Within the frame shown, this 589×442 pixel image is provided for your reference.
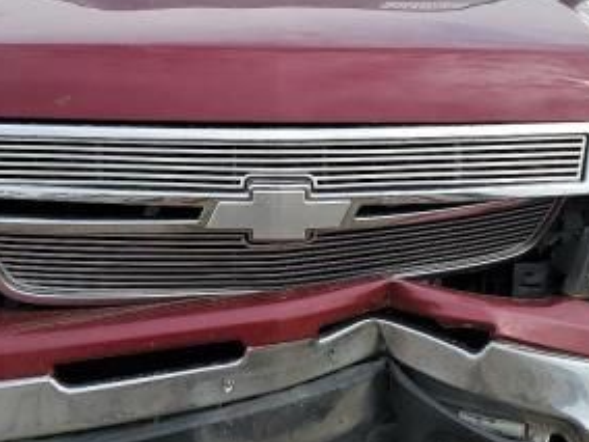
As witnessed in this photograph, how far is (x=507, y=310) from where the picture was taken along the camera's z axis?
6.06ft

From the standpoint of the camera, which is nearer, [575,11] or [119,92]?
[119,92]

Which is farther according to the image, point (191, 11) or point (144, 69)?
point (191, 11)

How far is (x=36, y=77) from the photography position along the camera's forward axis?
1.84m

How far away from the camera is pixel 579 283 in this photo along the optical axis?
1937 mm

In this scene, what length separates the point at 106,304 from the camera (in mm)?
1894

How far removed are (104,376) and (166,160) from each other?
0.38 meters

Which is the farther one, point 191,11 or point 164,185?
point 191,11

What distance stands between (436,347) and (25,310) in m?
0.71

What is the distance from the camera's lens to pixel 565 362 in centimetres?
182

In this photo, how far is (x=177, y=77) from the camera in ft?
5.95

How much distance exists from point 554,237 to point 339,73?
506 millimetres

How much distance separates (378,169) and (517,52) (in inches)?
13.8

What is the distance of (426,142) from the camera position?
185cm

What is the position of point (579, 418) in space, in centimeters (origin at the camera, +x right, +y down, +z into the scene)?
(47, 33, 182)

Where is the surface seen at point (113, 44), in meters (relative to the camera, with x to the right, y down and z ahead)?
(-0.32, -0.31, 1.89)

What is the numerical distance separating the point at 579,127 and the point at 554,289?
0.30m

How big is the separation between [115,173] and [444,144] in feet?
1.84

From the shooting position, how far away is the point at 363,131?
1.82 meters

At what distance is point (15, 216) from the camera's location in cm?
186

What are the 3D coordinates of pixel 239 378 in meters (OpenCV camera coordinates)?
(-0.09, 0.26, 1.83)
